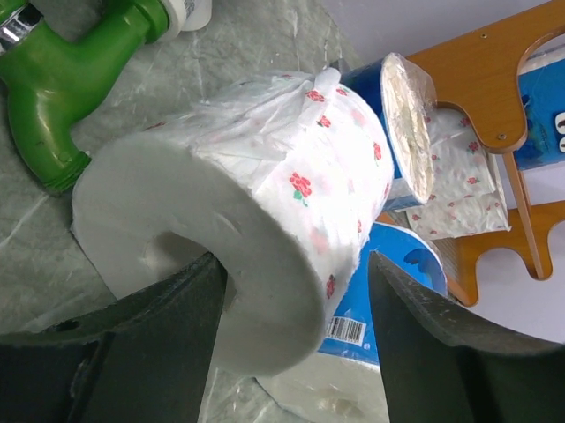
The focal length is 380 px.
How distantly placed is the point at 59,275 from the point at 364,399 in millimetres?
160

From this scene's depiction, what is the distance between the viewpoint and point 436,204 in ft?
1.385

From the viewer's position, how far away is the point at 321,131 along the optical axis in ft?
0.501

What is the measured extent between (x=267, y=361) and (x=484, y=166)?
31.0 cm

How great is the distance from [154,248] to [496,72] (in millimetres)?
358

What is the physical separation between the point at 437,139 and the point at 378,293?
0.293 m

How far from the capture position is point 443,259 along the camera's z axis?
67.5 centimetres

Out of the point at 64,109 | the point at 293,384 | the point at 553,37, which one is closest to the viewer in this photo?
the point at 64,109

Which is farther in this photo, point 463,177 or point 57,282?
point 463,177

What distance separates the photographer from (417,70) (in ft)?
0.883

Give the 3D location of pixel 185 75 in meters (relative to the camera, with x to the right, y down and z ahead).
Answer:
(-0.060, -0.085, 0.243)

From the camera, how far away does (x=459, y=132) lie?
35.7 centimetres

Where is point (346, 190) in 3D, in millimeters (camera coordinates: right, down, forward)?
(26, -8, 151)

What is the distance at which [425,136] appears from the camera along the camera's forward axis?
0.298 m

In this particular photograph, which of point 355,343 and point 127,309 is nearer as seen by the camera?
point 127,309

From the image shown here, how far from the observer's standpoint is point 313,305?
12.8 centimetres

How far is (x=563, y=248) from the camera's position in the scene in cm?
72.2
